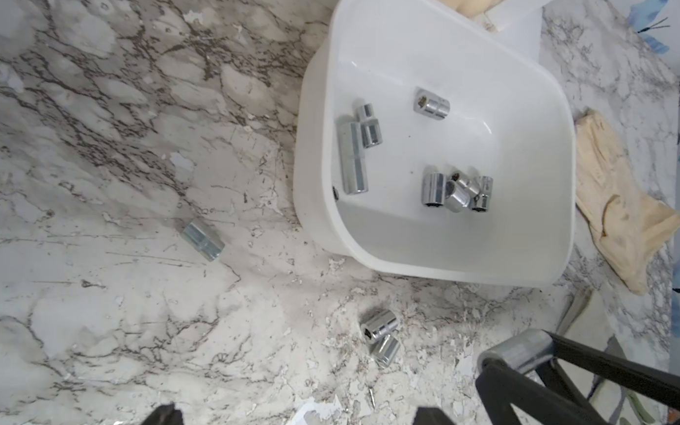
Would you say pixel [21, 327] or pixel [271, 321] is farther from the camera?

pixel [271, 321]

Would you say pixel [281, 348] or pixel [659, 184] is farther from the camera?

pixel [659, 184]

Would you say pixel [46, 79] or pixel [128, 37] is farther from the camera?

pixel [128, 37]

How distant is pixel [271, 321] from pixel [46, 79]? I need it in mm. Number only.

182

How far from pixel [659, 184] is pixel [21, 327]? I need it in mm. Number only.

799

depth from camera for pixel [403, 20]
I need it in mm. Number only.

236

